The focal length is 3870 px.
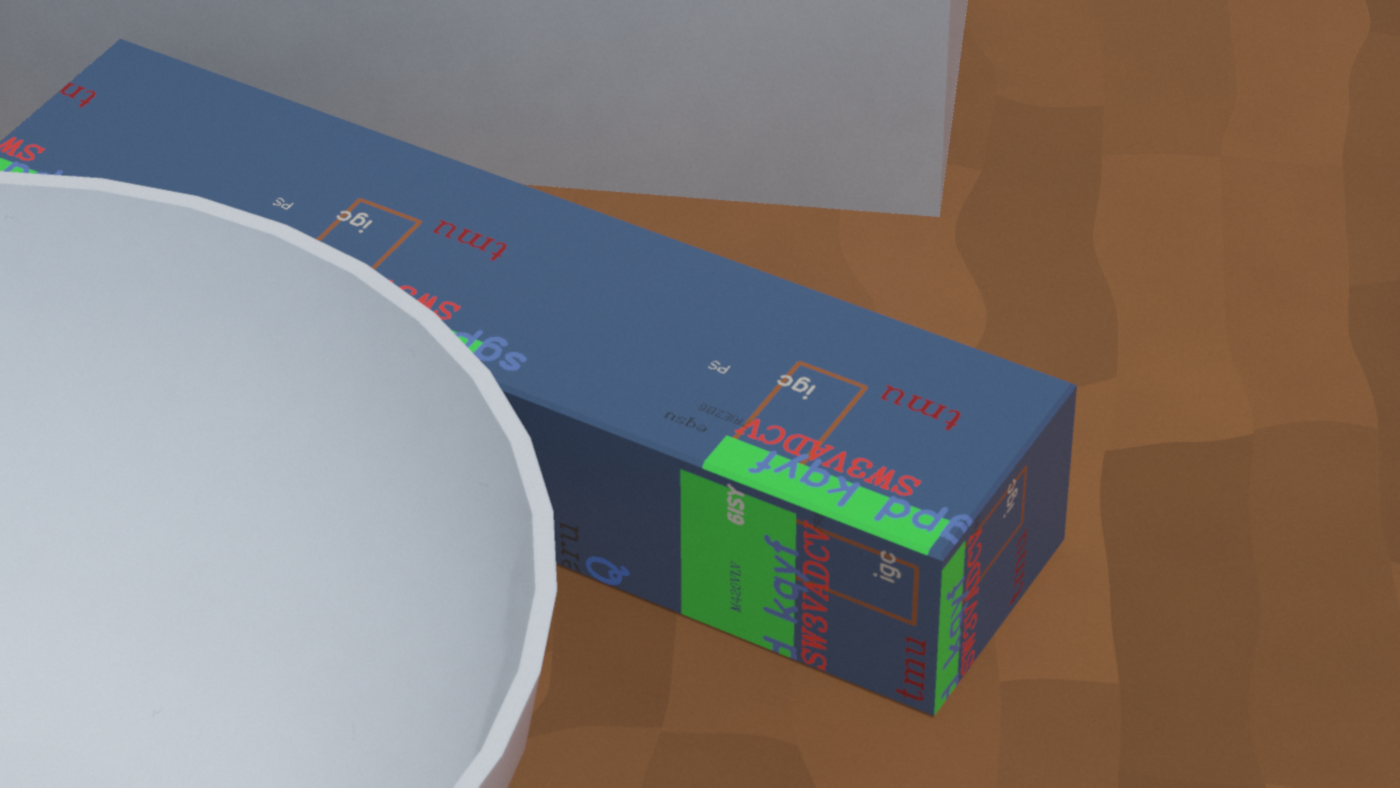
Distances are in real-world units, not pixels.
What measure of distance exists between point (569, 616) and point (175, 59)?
0.450ft

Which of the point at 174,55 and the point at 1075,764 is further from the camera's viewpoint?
the point at 174,55

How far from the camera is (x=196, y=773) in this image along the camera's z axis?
0.62 meters

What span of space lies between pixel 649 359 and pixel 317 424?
6.2 centimetres

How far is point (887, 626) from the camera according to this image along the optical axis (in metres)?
0.63

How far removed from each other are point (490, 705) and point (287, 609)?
0.205 feet

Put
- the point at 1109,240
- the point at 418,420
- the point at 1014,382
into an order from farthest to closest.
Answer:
1. the point at 1109,240
2. the point at 1014,382
3. the point at 418,420

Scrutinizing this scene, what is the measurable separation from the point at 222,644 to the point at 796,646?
95 millimetres

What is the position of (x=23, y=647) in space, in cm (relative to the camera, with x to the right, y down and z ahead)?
(-11.1, 4.2, 63.5)

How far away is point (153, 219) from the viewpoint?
618 mm

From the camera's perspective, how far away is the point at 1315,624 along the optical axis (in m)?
0.65

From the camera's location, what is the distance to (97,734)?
62.7 cm

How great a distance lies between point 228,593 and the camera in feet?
2.06

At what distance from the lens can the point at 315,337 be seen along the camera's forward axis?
613 millimetres

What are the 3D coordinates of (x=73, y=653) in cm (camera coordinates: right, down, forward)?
(-10.3, 4.3, 63.5)

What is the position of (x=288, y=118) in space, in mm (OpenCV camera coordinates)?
(-74, -50, 699)

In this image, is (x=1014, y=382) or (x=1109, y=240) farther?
(x=1109, y=240)

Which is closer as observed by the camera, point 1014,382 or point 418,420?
point 418,420

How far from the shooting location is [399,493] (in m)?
0.61

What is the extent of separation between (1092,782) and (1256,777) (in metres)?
0.03

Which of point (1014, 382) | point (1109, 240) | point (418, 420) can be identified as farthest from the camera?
point (1109, 240)

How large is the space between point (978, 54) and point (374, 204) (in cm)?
15.2

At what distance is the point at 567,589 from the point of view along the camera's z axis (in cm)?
66.0
